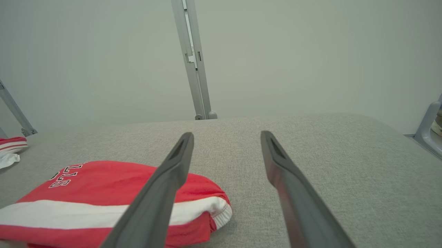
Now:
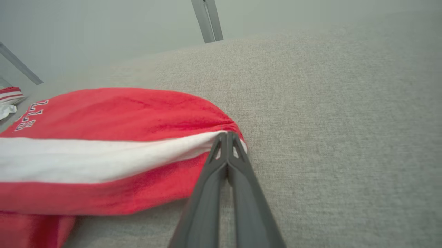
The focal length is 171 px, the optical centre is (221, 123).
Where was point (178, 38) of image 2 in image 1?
[173, 106]
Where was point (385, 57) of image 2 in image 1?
[315, 152]
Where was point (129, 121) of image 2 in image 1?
hidden
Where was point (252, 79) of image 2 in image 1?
[232, 159]
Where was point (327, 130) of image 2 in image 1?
[276, 202]
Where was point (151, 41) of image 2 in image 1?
[150, 106]
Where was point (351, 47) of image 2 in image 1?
[296, 142]
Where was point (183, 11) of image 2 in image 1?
[181, 88]
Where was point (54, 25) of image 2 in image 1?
[64, 82]
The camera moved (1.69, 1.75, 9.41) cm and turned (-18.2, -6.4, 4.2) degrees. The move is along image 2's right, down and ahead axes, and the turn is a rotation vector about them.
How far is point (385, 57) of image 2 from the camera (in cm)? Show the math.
In image 1: (315, 152)
Lens distortion: too large to triangulate
Depth ≈ 17.3 cm
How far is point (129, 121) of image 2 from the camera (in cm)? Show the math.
In image 1: hidden, so can't triangulate
Depth ≈ 11.4 cm
